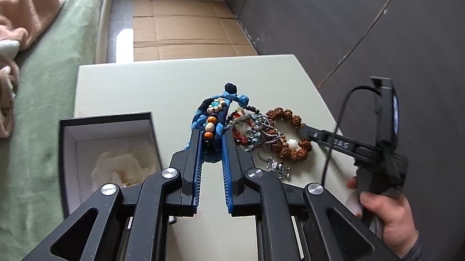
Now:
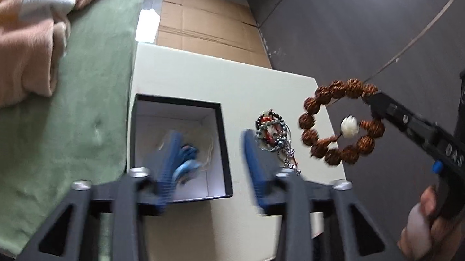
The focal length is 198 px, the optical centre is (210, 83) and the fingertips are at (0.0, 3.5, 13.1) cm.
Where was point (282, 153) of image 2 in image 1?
[263, 151]
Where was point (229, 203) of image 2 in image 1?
[197, 224]
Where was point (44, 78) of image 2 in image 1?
out of view
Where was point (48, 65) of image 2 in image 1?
out of view
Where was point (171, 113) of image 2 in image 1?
[110, 133]
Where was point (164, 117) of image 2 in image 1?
[108, 138]
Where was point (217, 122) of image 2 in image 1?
[152, 133]
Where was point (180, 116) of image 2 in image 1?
[123, 134]
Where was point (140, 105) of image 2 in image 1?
[70, 131]
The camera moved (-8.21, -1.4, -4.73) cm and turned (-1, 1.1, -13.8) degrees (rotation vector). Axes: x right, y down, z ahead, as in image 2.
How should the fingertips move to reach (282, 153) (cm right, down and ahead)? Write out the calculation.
Match in image 1: (263, 151)
Lens distortion: too large to triangulate
Depth ≈ 31.8 cm
Right of the camera ≈ 12.7 cm
Down from the camera ≈ 12.3 cm
Offset = (right, down, depth) - fingertips = (12.7, 12.3, 31.8) - (0.0, 3.5, 13.1) = (12.7, 8.8, 18.7) cm
Would closing now pinch that exact spot? no
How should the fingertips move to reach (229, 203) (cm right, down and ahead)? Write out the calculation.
Match in image 1: (197, 224)
Lens distortion: too large to triangulate
Depth ≈ 23.4 cm
Right of the camera ≈ 2.6 cm
Down from the camera ≈ 16.4 cm
Offset = (right, down, depth) - fingertips = (2.6, 16.4, 23.4) - (0.0, 3.5, 13.1) = (2.6, 12.9, 10.3) cm
Would closing now pinch that exact spot? no
